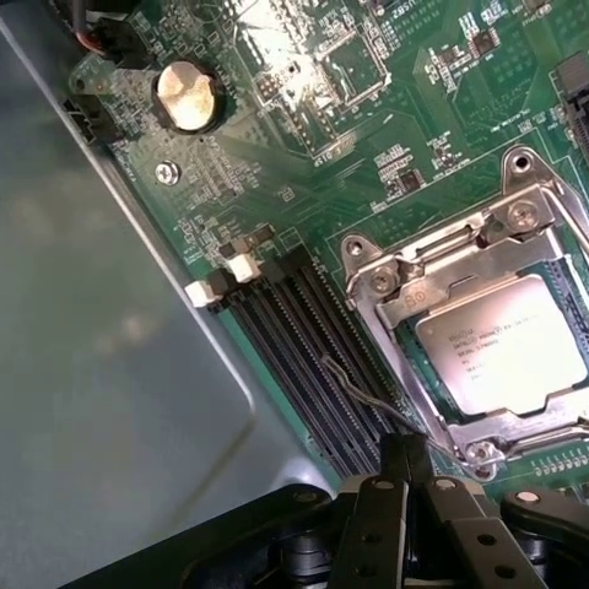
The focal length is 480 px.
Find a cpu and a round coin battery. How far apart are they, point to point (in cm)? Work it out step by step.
Cpu: pixel (508, 346), depth ~ 14.7 cm
Round coin battery: pixel (187, 96), depth ~ 14.7 cm
Offset in the image plane ~ 12.5 cm
Depth offset = 14.7 - 14.7 = 0.0 cm
Distance = sqrt(offset in the image plane**2 + depth offset**2) = sqrt(12.5**2 + 0.0**2) = 12.5 cm
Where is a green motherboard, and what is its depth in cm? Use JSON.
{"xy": [381, 111], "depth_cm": 13.9}
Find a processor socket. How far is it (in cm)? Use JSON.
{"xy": [399, 277], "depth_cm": 15.1}
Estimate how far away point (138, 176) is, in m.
0.169
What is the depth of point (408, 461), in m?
0.125
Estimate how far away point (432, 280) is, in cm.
14.6
